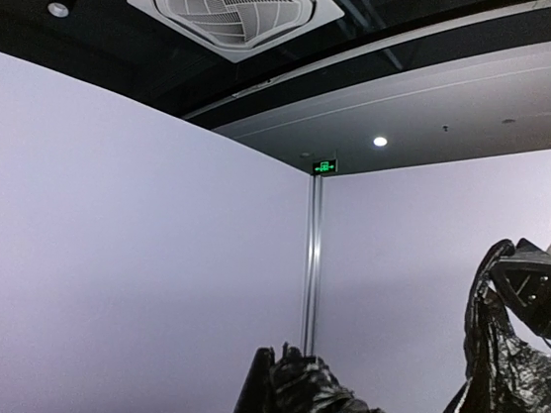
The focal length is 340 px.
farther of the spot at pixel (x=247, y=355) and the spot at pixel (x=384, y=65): The spot at pixel (x=384, y=65).
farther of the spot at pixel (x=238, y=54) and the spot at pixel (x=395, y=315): The spot at pixel (x=238, y=54).
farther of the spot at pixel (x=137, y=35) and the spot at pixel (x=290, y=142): The spot at pixel (x=290, y=142).
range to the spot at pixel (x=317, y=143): 12.0 feet.
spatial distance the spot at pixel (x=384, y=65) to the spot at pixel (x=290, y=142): 5.1 feet.
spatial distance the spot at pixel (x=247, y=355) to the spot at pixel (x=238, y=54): 6.6 feet.
